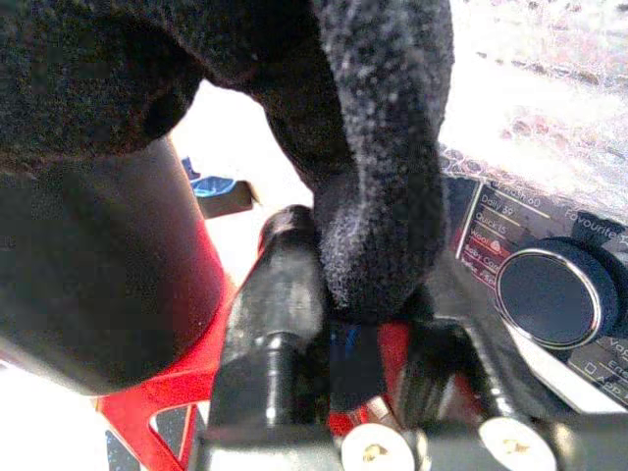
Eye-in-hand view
From where the picture was taken, pixel (177, 166) is about 0.343 metres away.
Of pixel (557, 183) and pixel (61, 296), the camera is farther from pixel (61, 296).
Between pixel (516, 206) and pixel (25, 249), the one that lies farther from the camera is pixel (25, 249).
